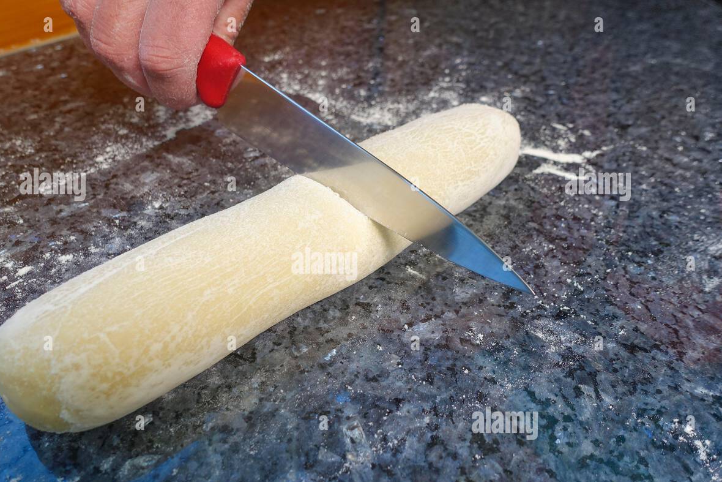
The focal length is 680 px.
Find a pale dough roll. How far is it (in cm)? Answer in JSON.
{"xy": [225, 280], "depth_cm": 34.1}
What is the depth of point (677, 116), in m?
0.55
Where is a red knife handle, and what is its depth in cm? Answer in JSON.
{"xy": [218, 71], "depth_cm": 36.6}
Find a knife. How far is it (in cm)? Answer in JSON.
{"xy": [338, 161], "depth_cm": 37.7}
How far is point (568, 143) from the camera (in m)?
0.52
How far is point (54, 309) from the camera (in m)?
0.32
